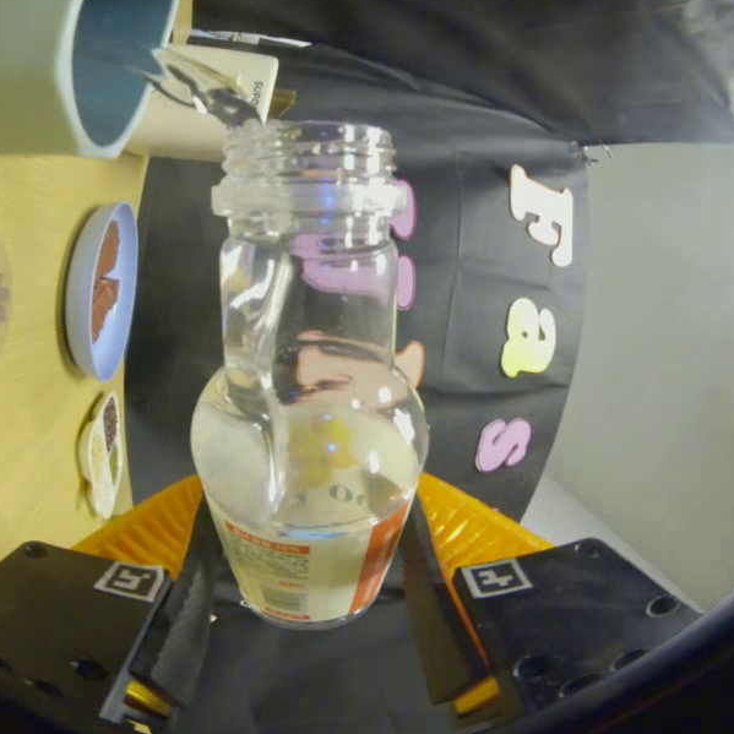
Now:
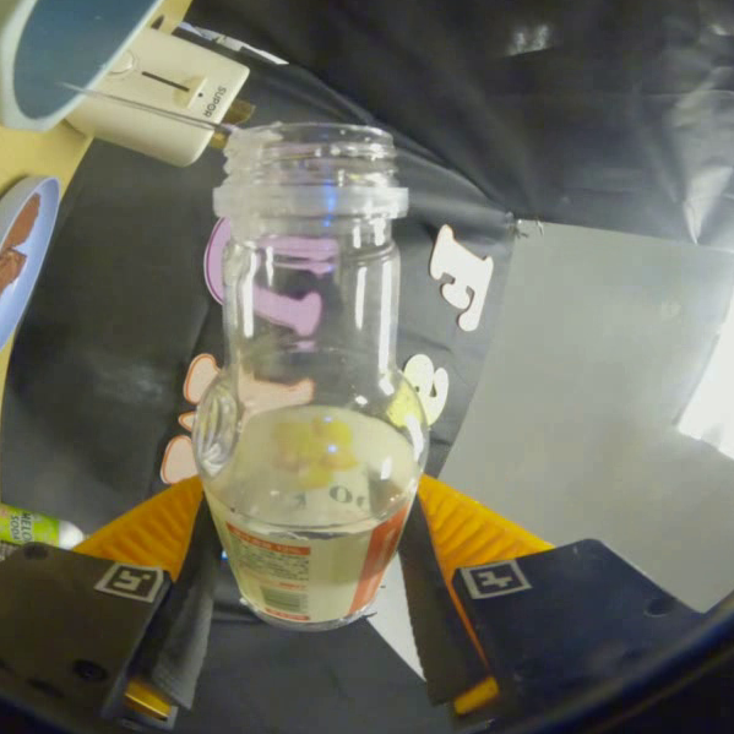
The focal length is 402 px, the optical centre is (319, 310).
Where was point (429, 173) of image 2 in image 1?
[483, 117]
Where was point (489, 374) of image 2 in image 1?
[592, 308]
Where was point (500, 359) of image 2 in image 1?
[599, 291]
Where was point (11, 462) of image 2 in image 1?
[142, 477]
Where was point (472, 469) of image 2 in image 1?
[594, 411]
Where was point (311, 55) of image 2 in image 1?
[329, 31]
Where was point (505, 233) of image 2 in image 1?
[575, 162]
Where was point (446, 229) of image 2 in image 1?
[517, 169]
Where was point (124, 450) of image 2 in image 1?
hidden
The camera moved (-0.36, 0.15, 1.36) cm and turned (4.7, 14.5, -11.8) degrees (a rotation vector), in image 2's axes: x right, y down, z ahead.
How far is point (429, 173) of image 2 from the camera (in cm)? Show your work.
In image 1: (483, 117)
Lens distortion: too large to triangulate
Depth by eye ~ 116.5 cm
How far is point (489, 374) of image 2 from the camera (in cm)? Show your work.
In image 1: (592, 308)
Lens distortion: too large to triangulate
Depth by eye ~ 153.3 cm
